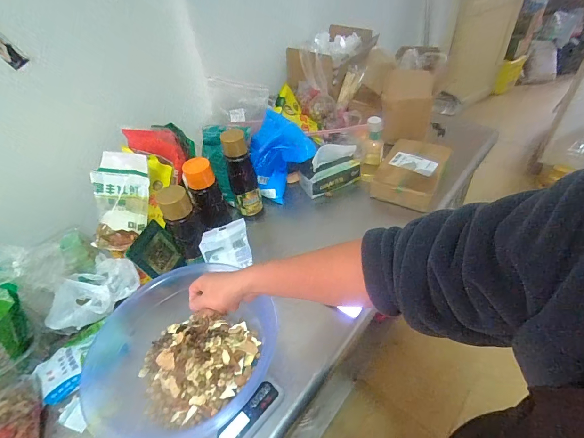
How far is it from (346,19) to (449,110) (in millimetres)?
730

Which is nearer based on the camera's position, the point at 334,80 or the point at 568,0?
the point at 334,80

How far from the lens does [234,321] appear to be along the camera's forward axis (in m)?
0.662

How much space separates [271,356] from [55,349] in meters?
0.443

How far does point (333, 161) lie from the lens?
2.996 feet

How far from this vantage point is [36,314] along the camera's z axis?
0.678 metres

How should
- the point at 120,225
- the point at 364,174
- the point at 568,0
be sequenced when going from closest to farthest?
the point at 120,225, the point at 364,174, the point at 568,0

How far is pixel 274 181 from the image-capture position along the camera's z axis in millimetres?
931

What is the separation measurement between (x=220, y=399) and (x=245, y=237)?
319mm

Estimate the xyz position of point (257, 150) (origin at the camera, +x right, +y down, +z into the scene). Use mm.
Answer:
(-94, -191, 920)

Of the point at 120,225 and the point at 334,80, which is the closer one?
the point at 120,225

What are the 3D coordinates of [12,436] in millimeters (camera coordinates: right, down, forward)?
(-436, 340, 544)

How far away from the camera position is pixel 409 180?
83.4 centimetres

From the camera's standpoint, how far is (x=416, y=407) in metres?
1.154

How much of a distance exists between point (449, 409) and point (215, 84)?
1.320 meters

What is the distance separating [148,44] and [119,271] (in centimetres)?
64.5

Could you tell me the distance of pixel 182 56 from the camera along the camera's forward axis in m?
0.979

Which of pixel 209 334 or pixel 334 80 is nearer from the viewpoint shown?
pixel 209 334

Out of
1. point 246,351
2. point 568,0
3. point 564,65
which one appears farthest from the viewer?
point 564,65

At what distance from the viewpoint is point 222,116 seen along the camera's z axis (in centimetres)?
97.8

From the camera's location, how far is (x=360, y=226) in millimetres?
940

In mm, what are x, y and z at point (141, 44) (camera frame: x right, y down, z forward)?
(-414, -484, 942)

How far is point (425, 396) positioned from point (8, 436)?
1145mm
